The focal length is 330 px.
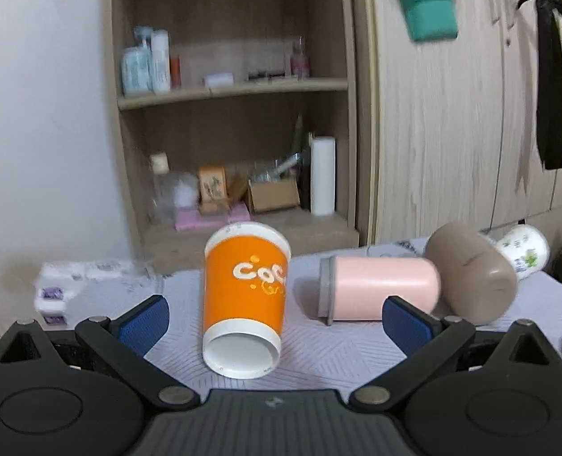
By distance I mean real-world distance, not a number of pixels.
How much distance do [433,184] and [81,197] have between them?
982mm

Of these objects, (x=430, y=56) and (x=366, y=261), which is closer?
(x=366, y=261)

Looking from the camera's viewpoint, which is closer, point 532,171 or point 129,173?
point 129,173

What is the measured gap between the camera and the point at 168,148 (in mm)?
838

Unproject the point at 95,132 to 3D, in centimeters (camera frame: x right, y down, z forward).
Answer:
(-54.2, -27.8, 84.1)

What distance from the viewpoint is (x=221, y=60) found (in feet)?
2.579

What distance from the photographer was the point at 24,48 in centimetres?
66.9

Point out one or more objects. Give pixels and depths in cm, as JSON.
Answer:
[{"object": "pink cup", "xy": [378, 287], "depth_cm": 28.2}, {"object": "orange cup", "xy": [243, 298], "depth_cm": 24.9}]

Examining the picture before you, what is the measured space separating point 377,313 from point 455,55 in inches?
23.90

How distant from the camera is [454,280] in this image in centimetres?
28.0

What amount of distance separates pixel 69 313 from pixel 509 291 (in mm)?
464

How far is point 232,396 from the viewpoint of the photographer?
0.196 ft

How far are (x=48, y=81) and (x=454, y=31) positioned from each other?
1076mm

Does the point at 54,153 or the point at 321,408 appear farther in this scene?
the point at 54,153

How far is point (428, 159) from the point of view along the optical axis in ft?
2.154

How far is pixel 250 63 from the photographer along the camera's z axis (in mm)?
806

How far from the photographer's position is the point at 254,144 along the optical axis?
89.4cm

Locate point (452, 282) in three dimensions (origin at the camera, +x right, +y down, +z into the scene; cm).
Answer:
(16.2, 5.2, 28.2)
